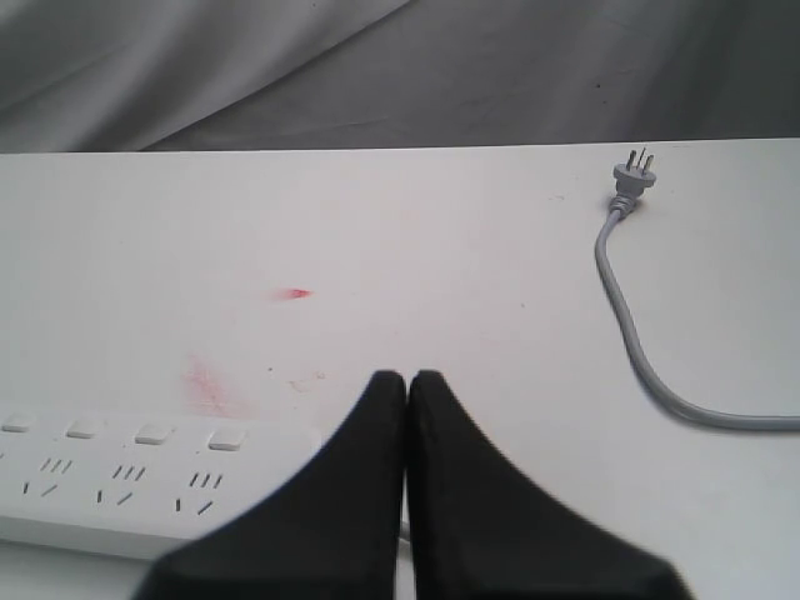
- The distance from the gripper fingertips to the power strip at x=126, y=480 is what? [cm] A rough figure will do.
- 24 cm
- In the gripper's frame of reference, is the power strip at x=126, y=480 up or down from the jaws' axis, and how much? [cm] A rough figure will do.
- 13 cm down
